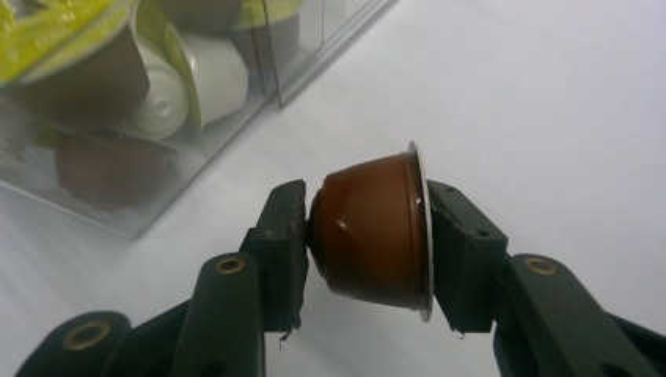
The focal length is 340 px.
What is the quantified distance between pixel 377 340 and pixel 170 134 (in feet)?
0.459

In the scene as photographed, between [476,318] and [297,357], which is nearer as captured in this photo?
[476,318]

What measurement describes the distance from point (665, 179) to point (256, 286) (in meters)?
0.248

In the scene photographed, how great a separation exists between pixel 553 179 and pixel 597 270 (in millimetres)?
53

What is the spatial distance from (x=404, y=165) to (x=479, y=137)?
0.137 meters

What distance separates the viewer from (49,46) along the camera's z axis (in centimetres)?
10.5

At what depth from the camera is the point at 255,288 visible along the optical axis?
0.209 feet

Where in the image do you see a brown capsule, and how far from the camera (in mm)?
[369,230], 85 mm

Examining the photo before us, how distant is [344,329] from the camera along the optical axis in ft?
0.521

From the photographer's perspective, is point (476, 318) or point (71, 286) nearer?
point (476, 318)

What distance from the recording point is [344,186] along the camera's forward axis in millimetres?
91

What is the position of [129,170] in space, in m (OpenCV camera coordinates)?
(-0.089, -0.008, 0.150)

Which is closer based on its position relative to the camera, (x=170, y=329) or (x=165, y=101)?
(x=170, y=329)

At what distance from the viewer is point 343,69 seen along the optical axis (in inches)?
8.91

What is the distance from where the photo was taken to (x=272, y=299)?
0.076 meters

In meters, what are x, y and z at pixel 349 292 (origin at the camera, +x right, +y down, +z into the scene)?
(0.005, 0.028, 0.092)

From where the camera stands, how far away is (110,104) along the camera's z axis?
0.123m

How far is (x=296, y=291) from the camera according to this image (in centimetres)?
8.0
